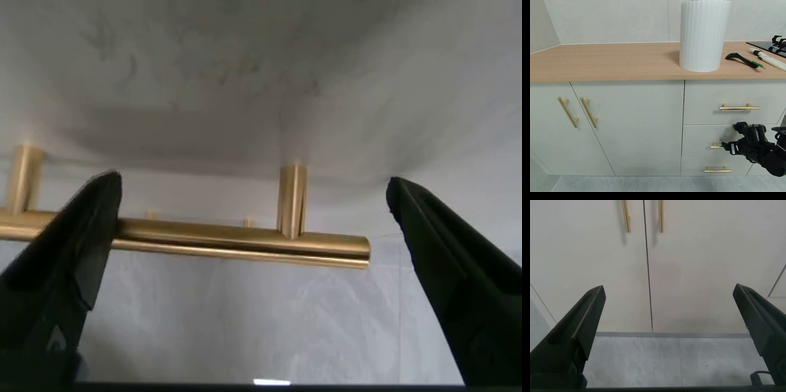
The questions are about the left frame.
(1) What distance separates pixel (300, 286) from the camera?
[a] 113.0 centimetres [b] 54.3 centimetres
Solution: b
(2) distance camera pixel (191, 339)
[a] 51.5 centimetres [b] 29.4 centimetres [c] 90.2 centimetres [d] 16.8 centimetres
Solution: a
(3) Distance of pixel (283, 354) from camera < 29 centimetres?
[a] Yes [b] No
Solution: b
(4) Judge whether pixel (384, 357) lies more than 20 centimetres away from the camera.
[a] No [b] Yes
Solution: b
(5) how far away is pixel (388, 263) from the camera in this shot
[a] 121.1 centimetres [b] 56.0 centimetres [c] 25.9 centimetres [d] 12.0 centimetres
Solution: b
